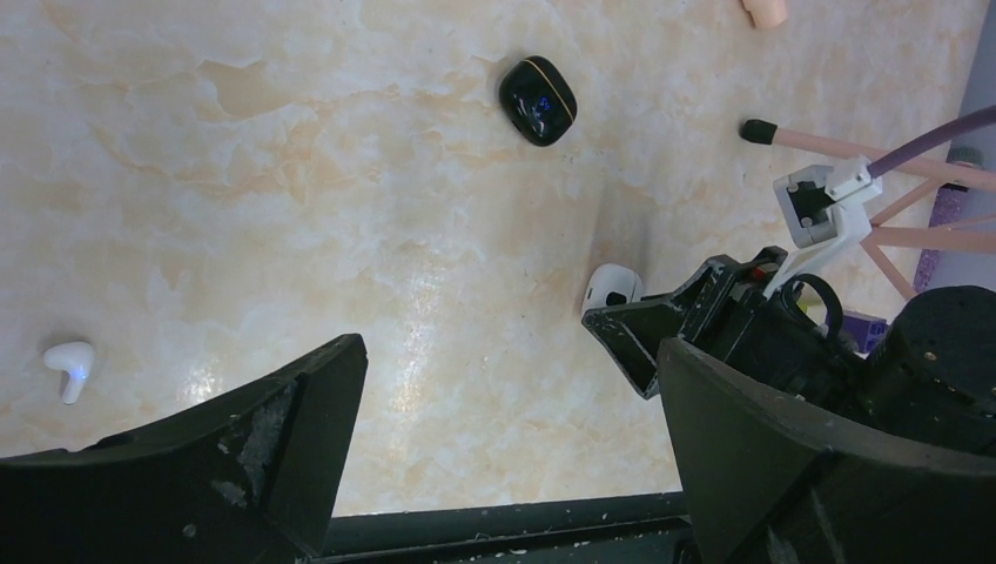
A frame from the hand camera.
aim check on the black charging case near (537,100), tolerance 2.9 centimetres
Nope
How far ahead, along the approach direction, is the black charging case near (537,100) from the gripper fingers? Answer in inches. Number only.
8.4
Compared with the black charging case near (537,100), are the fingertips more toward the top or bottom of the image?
Bottom
